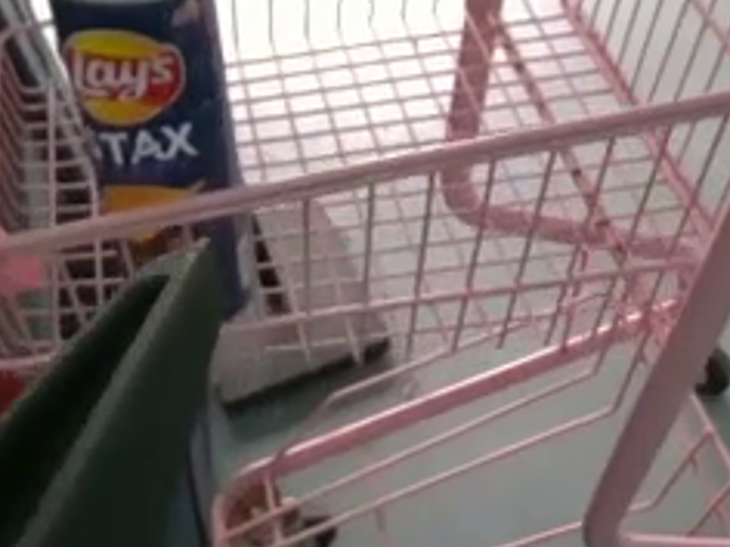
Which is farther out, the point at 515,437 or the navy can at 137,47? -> The point at 515,437.
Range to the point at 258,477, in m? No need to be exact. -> 1.06 metres.
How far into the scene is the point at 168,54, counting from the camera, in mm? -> 435 millimetres.
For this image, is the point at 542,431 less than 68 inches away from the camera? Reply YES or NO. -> YES.
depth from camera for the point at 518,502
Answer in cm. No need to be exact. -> 115 centimetres.
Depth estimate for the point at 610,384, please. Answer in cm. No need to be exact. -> 123 centimetres.
